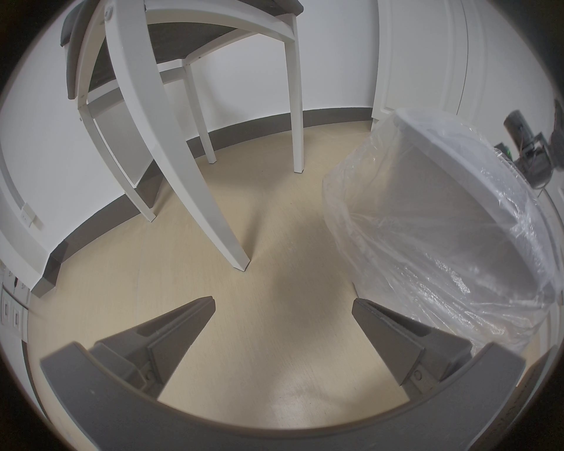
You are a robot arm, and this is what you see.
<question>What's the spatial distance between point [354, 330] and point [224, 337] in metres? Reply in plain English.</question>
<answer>Straight line: 0.209 m.</answer>
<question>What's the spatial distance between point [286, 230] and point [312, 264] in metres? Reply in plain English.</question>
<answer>Straight line: 0.094 m.</answer>
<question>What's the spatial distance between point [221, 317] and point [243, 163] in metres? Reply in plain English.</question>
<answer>Straight line: 0.499 m.</answer>
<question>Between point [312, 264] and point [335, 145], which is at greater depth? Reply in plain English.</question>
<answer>Point [335, 145] is further away.</answer>
